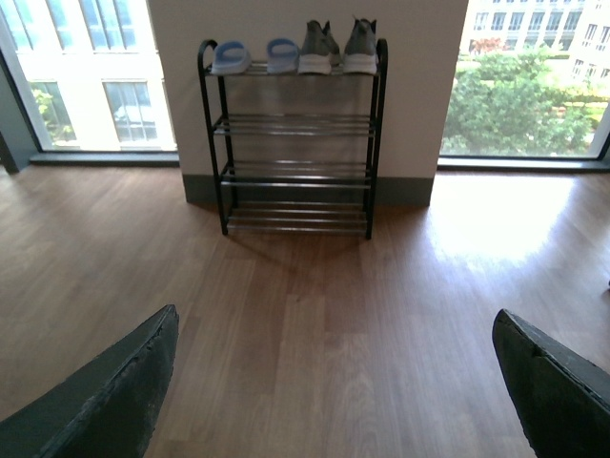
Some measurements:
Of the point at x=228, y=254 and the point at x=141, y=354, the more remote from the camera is the point at x=228, y=254.
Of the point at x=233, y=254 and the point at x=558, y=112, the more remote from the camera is the point at x=558, y=112.
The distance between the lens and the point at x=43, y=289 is 1073 mm.
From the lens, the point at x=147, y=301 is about 1031 mm away.
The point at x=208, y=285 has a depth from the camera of 1092 mm.
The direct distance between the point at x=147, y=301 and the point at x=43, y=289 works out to 320 mm.
